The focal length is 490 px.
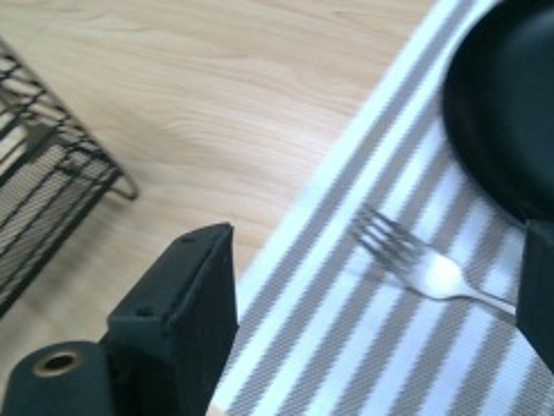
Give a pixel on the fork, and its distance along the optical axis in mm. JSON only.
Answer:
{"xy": [419, 261], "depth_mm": 245}

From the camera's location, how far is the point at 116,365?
71mm

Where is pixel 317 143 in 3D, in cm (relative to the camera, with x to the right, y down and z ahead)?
(2.6, -4.0, 30.9)

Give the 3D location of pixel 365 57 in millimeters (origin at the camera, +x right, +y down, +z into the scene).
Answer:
(61, -103, 336)

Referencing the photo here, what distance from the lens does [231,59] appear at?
0.378 m

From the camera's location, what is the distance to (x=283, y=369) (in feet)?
0.785

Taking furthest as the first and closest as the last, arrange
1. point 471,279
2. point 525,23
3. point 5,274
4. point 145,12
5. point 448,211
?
1. point 145,12
2. point 5,274
3. point 525,23
4. point 448,211
5. point 471,279

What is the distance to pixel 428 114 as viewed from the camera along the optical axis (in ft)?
0.961

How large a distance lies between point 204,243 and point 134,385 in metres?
0.029

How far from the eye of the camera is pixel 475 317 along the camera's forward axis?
0.724 feet

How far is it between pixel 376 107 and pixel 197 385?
0.259 m

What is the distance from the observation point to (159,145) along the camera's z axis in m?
0.353

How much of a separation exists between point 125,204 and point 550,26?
0.943 ft

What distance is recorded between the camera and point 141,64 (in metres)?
0.410

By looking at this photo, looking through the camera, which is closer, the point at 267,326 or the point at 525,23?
the point at 267,326

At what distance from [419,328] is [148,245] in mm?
170

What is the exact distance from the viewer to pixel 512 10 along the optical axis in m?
0.282

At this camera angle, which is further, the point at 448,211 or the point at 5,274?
the point at 5,274
